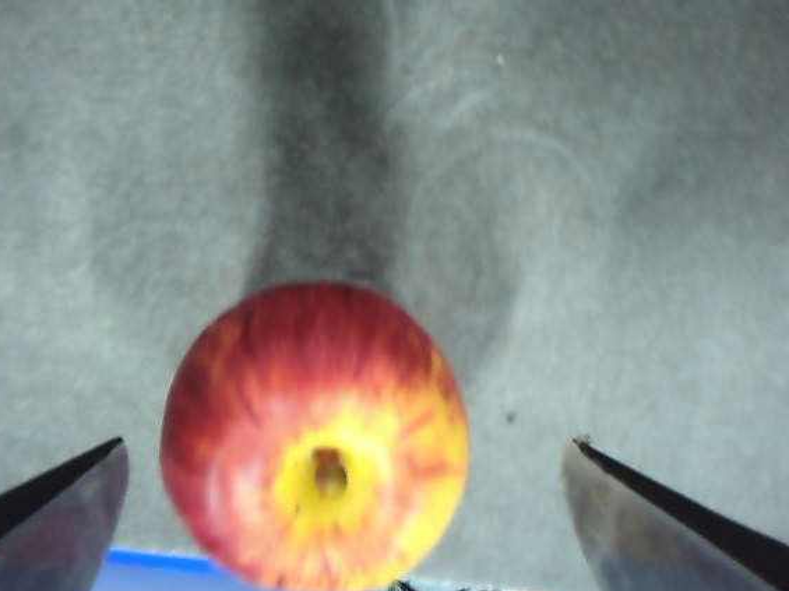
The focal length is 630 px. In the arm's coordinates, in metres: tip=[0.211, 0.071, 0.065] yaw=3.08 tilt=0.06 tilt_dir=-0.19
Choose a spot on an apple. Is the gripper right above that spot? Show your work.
Apple: pixel (316, 453)
Where the gripper would land: (353, 445)
Error right in the image ≈ -0.009 m
Error up in the image ≈ -0.004 m
Image right, in the arm's axes = (cos(yaw), sin(yaw)) = (cos(3.08), sin(3.08)) = (-0.998, 0.062)
Image up, in the arm's axes = (-sin(yaw), cos(yaw)) = (-0.062, -0.998)
Move = error right × image right + error up × image up = -0.009 × (-0.998, 0.062) + (-0.004) × (-0.062, -0.998) = (0.009, 0.003) m
New position = tip + move = (0.211, 0.071) + (0.009, 0.003) = (0.220, 0.074) m
Distance to move = √(0.009² + 0.003²) = 0.009 m
Lined up (within 0.02 m)? 0.009 < 0.02, so yes
